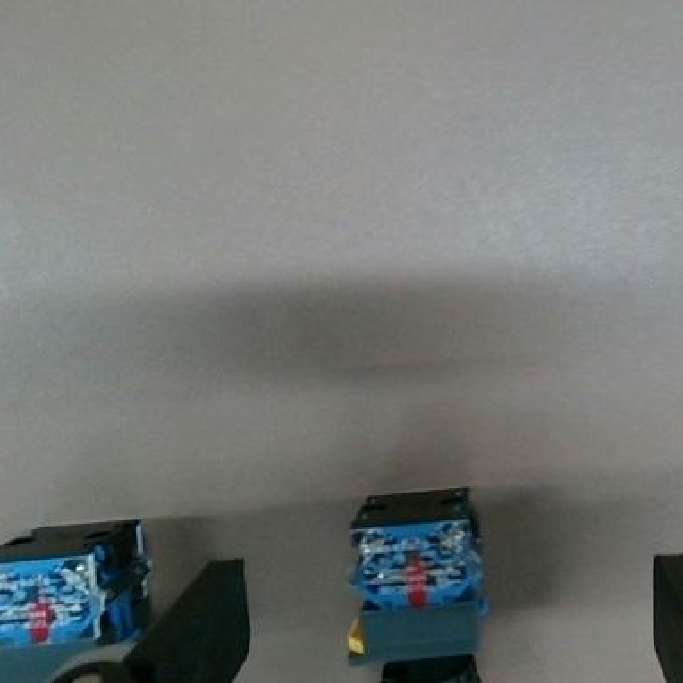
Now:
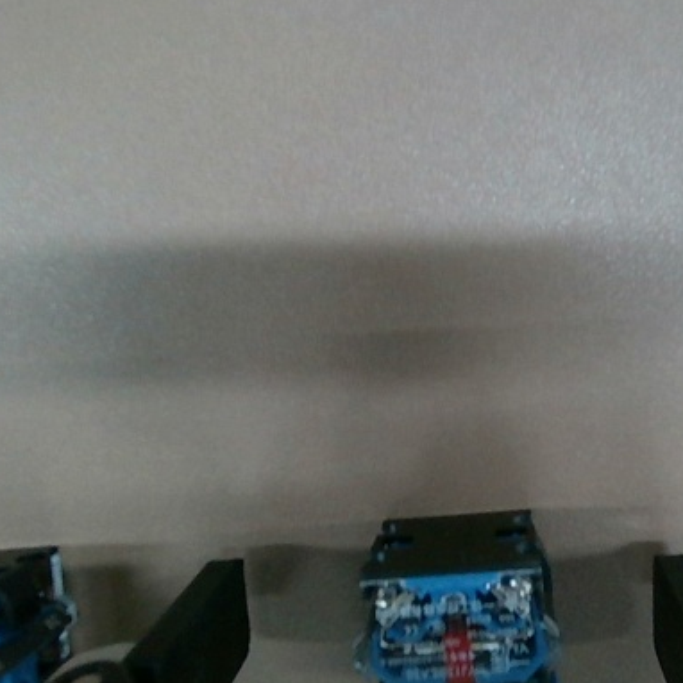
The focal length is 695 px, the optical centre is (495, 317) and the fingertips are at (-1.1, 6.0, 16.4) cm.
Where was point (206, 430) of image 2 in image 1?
[244, 434]
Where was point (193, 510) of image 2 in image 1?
[237, 489]
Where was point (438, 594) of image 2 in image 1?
[401, 538]
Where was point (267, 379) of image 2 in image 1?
[285, 400]
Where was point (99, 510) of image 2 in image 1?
[170, 491]
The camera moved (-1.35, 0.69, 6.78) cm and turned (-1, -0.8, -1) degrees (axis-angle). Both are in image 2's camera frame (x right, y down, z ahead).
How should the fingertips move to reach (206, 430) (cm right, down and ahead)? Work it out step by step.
In image 1: (244, 434)
Lens distortion: small
Without the rotation = (244, 434) rotated by (1, 0.8, 1) degrees = (254, 417)
Disparity in x = 254 − 206 = 48 px
Pixels from centre = 254 − 495 = -241 px
Depth = (focal length × move right − pixels from centre × move ahead) ÷ disparity = (695 × (-1.35) − (-241) × 6.78) ÷ 48 = (-938.25 − (-1633.98)) ÷ 48 = 695.73 ÷ 48 = 14.5 cm
Right of the camera = (x − centre x) × depth ÷ focal length = (206 − 495) × 14.5 ÷ 695 = -6.0 cm
Down from the camera = (y − centre y) × depth ÷ focal length = (430 − 317) × 14.5 ÷ 695 = 2.4 cm
From the fingertips = (right, down, depth) − fingertips = (-6.0, 2.4, 14.5) − (-1.1, 6.0, 16.4) = (-4.9, -3.6, -1.9) cm
Would closing now pinch that exact spot? no
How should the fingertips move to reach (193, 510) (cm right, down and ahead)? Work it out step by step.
In image 1: (237, 489)
Lens distortion: small
Without the rotation = (237, 489) rotated by (1, 0.8, 1) degrees = (246, 471)
Disparity in x = 246 − 193 = 53 px
Pixels from centre = 246 − 495 = -249 px
Depth = (focal length × move right − pixels from centre × move ahead) ÷ disparity = (695 × (-1.35) − (-249) × 6.78) ÷ 53 = (-938.25 − (-1688.22)) ÷ 53 = 749.97 ÷ 53 = 14.2 cm
Right of the camera = (x − centre x) × depth ÷ focal length = (193 − 495) × 14.2 ÷ 695 = -6.2 cm
Down from the camera = (y − centre y) × depth ÷ focal length = (510 − 317) × 14.2 ÷ 695 = 3.9 cm
From the fingertips = (right, down, depth) − fingertips = (-6.2, 3.9, 14.2) − (-1.1, 6.0, 16.4) = (-5.1, -2.1, -2.2) cm
Would closing now pinch that exact spot? no
